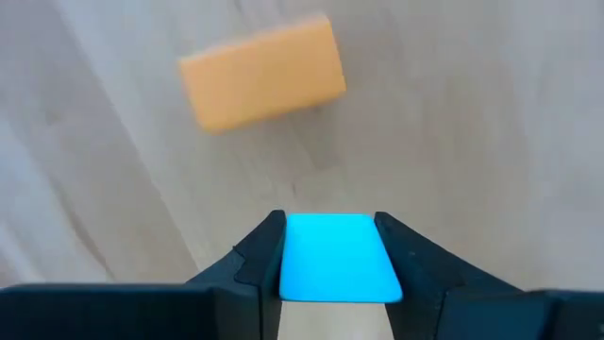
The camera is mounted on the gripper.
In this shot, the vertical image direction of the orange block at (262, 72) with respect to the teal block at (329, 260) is up.
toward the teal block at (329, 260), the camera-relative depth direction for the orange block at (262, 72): closer
